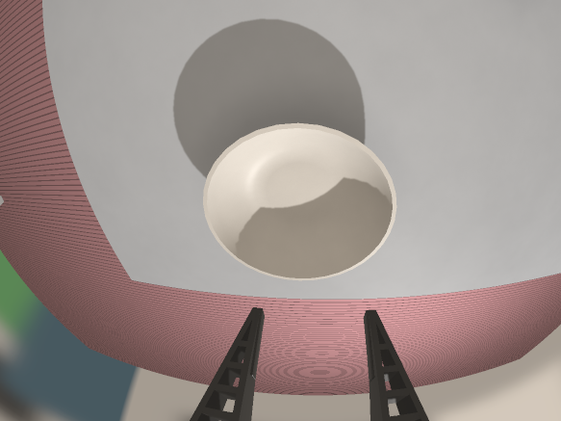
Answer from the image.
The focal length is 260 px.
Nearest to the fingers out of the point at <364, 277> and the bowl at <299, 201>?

bowl at <299, 201>

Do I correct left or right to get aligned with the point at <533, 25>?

right

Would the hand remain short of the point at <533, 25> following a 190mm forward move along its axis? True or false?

false

